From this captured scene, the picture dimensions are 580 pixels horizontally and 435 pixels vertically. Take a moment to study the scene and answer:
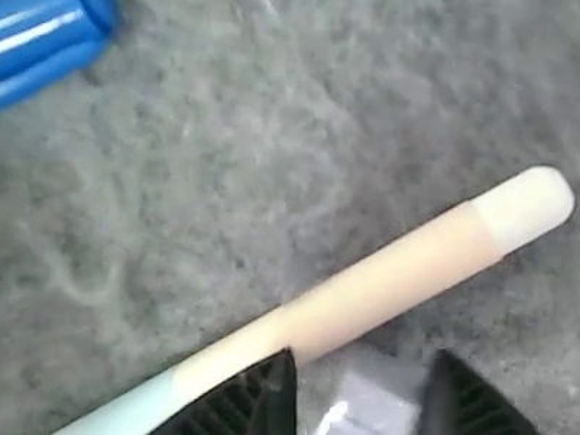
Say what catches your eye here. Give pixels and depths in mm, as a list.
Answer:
- pastel pen (344, 298): 118 mm

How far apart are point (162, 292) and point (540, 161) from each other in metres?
0.074

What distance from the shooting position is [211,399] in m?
0.112

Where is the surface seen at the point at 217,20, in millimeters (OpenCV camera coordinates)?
(-12, -32, 112)

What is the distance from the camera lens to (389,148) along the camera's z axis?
11.5 cm

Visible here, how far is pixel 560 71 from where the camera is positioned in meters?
0.109

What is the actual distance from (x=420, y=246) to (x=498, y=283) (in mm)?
18

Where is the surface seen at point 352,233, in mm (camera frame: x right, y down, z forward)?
(11, 3, 119)

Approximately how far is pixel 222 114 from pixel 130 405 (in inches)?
2.38

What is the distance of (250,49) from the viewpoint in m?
0.113

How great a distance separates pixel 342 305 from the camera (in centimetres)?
11.9

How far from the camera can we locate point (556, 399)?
0.409 ft

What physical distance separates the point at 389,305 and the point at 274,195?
0.029m

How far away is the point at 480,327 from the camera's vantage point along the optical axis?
0.400ft

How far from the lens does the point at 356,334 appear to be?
0.122 metres
